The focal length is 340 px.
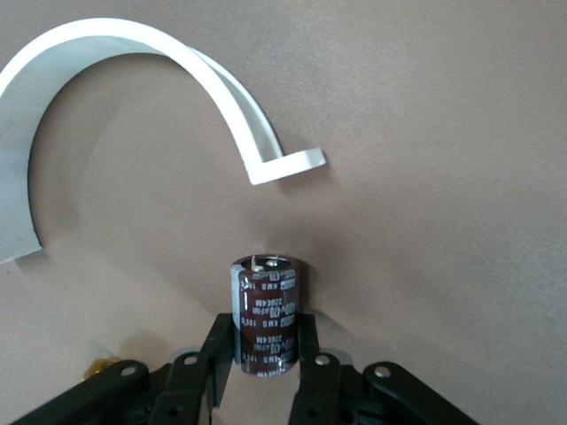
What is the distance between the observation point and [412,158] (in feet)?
0.464

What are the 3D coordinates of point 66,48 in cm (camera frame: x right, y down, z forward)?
(-10.0, -7.6, 15.4)

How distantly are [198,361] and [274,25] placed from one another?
137 mm

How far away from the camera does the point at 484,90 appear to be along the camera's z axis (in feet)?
0.429

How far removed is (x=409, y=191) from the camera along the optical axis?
144 mm

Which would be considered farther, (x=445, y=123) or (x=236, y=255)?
(x=236, y=255)

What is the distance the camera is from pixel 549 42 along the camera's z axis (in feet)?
0.404

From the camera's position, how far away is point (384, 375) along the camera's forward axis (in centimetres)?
10.7

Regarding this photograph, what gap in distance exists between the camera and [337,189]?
0.497 ft

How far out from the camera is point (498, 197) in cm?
13.6

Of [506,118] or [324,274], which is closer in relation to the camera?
[506,118]

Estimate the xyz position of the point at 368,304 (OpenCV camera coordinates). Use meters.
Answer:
(0.038, 0.040, 0.157)

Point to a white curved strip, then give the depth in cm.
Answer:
(134, 44), 15.3 cm

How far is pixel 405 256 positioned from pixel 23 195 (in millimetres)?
208

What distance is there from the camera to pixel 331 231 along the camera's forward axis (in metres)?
0.156

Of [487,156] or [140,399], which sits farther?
[487,156]

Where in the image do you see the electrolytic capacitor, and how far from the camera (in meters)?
[265, 311], 0.139 meters

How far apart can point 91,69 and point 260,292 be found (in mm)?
141

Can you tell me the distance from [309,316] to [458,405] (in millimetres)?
79
